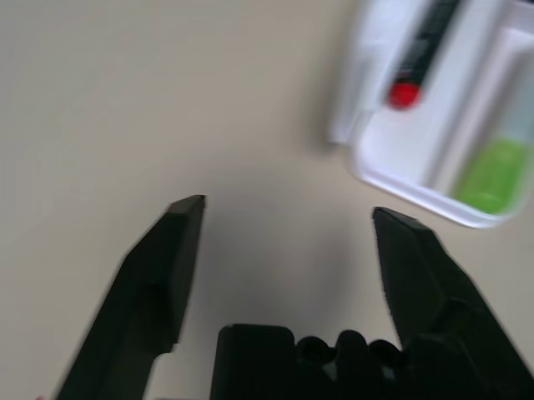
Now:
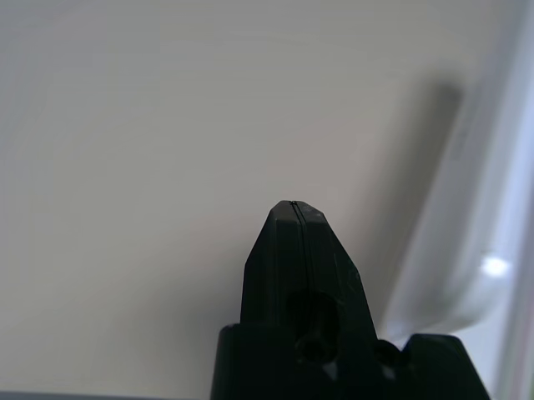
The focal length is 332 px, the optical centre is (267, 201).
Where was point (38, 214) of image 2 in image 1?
[15, 88]
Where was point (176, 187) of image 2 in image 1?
[143, 55]
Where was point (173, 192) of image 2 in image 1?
[141, 60]
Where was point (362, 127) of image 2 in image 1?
out of view
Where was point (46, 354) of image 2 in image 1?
[47, 199]
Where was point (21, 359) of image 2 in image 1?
[27, 204]
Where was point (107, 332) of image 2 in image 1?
[95, 179]
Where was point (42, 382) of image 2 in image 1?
[48, 219]
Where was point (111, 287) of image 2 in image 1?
[94, 145]
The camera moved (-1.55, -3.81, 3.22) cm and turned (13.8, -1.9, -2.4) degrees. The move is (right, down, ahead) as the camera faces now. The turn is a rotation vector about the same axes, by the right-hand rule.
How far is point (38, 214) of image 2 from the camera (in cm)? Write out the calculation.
Match in image 1: (15, 88)
Lens distortion: small
With the camera's turn undone = (15, 88) rotated by (-13.8, 1.9, 2.4) degrees = (47, 164)
Disparity in y = 164 − 214 = -50 px
Pixels from centre = 164 − 201 = -37 px
Depth = (focal length × move down − pixels from centre × move ahead) / disparity = (332 × (-3.81) − (-37) × 3.22) / (-50) = (-1264.92 − (-119.14)) / (-50) = -1145.78 / (-50) = 22.9 cm
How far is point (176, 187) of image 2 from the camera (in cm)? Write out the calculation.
Match in image 1: (143, 55)
Lens distortion: small
With the camera's turn undone = (143, 55) rotated by (-13.8, 1.9, 2.4) degrees = (168, 140)
Disparity in y = 140 − 187 = -47 px
Pixels from centre = 140 − 201 = -61 px
Depth = (focal length × move down − pixels from centre × move ahead) / disparity = (332 × (-3.81) − (-61) × 3.22) / (-47) = (-1264.92 − (-196.42)) / (-47) = -1068.5 / (-47) = 22.7 cm
